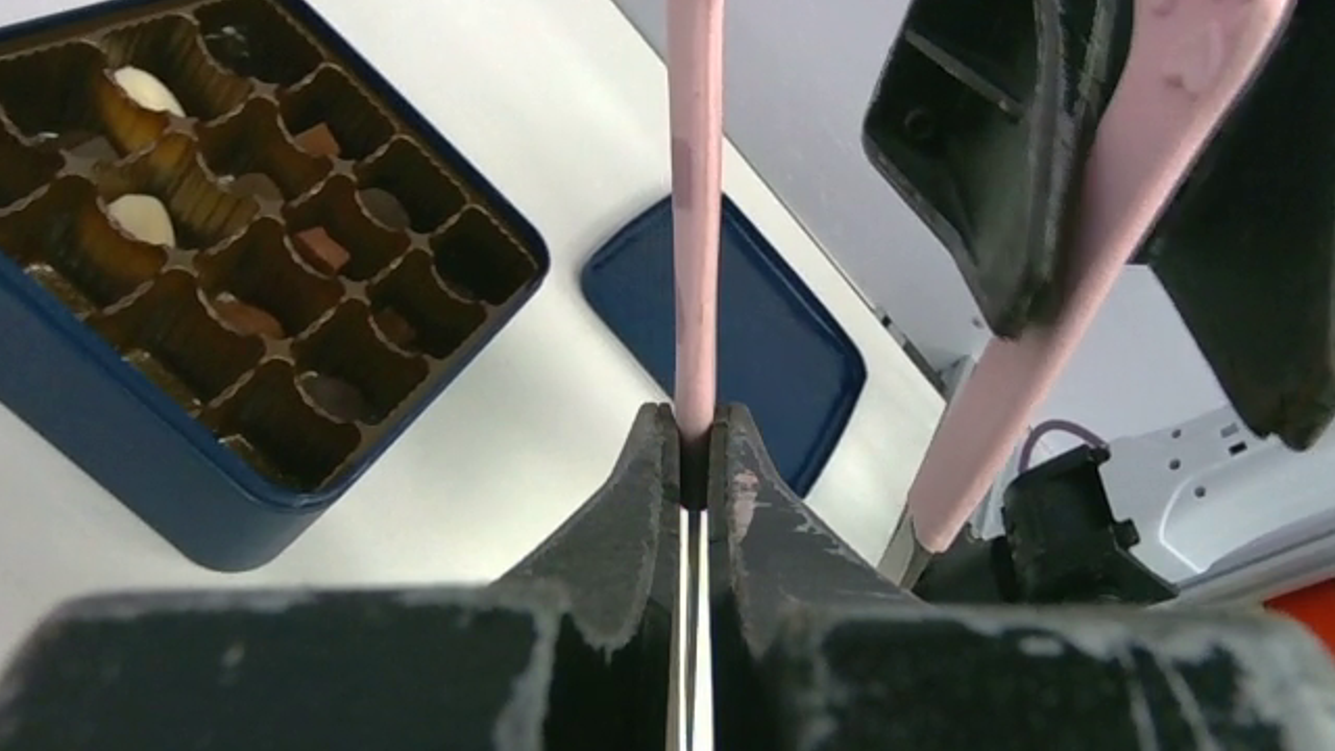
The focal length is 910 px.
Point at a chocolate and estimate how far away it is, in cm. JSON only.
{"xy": [380, 201], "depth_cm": 40.2}
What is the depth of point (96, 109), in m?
0.33
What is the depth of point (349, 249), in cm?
37.4
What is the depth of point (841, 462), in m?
0.59
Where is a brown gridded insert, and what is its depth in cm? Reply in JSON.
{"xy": [336, 272], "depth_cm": 35.1}
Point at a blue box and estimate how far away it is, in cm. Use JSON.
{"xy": [220, 361], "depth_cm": 30.8}
